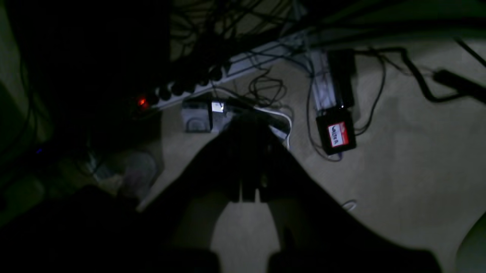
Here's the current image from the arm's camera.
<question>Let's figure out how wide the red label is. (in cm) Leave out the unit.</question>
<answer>5.4</answer>
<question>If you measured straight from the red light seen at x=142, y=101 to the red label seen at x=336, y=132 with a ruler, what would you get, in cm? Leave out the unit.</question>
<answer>58.8</answer>
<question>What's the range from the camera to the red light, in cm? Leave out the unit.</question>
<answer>61.0</answer>
